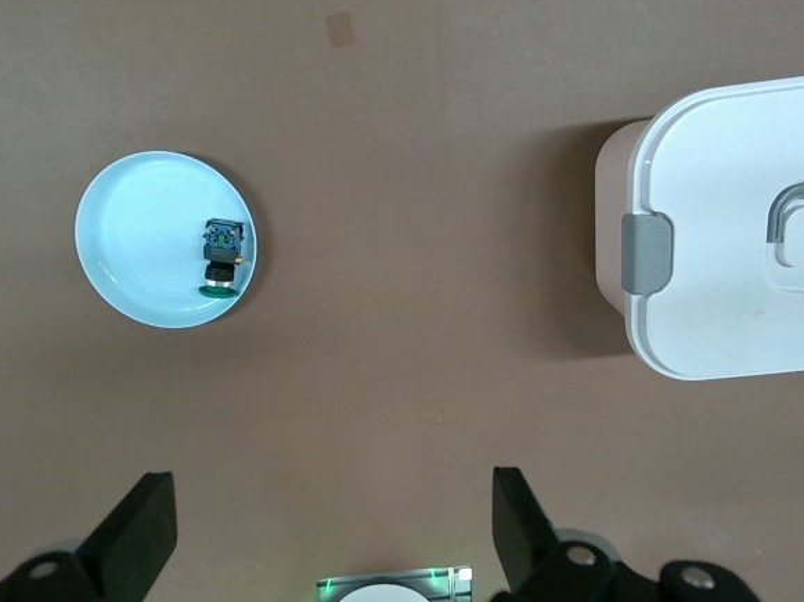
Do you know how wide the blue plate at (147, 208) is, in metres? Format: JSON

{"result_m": 0.186}

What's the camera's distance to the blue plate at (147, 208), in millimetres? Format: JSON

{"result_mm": 554}

